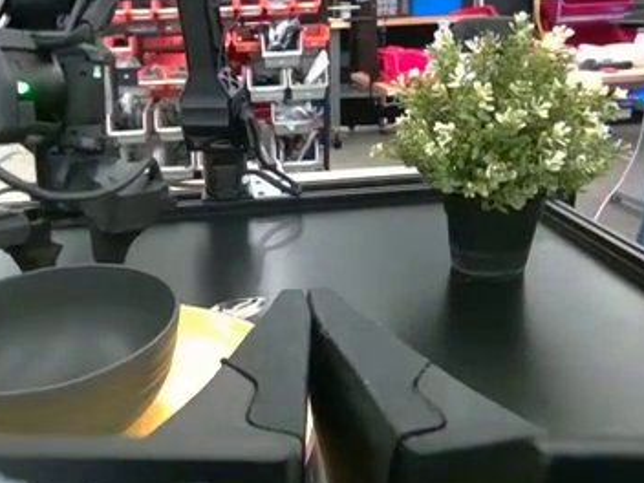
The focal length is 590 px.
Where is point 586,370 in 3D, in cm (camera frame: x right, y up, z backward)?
(17.3, -8.5, -42.2)

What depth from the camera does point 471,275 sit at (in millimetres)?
550

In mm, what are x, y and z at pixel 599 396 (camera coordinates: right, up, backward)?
(170, -95, -397)

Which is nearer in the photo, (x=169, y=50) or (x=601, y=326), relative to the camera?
(x=601, y=326)

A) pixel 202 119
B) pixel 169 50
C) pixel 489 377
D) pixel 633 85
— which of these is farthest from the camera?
pixel 633 85

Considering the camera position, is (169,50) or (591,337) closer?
(591,337)

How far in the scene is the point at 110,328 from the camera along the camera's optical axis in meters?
0.378

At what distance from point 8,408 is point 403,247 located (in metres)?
0.425

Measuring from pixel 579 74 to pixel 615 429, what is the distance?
0.258 metres

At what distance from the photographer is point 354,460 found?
0.076 m

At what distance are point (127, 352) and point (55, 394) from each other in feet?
0.343

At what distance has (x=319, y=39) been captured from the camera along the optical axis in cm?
225.7

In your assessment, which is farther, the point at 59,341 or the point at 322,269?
the point at 322,269

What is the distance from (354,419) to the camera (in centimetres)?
7.5

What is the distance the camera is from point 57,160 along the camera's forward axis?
0.409m

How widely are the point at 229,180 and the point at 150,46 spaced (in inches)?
64.41

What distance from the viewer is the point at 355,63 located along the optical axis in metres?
2.937

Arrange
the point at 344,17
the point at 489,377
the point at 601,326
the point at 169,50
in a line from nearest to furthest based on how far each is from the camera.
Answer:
the point at 489,377 < the point at 601,326 < the point at 169,50 < the point at 344,17

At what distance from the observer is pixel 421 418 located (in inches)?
2.50

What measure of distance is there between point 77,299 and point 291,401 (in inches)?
13.94

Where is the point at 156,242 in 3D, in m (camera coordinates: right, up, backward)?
(-0.182, -0.001, -0.636)

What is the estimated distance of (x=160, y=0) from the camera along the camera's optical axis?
205.4cm

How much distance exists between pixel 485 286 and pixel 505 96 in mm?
168
